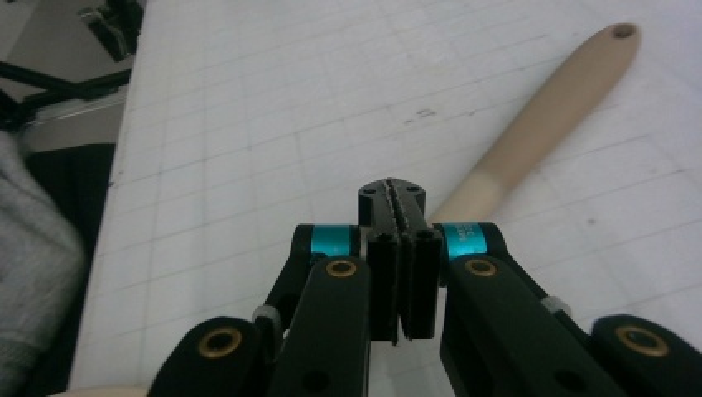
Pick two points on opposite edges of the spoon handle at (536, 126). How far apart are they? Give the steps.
Real size ~ 2.1 cm
Edges: (520, 111), (557, 146)
Size in the image = sqrt((557 - 520)**2 + (146 - 111)**2) = 51 px
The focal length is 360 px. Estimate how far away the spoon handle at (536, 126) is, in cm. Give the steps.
Depth = focal length * real size / size in the image = 360 * 2.1 / 51 = 14.8 cm
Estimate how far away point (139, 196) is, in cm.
17.2
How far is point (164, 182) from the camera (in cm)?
17.4
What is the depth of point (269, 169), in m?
0.167
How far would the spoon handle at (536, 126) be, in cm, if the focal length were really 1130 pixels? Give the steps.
Depth = focal length * real size / size in the image = 1130 * 2.1 / 51 = 46.5 cm
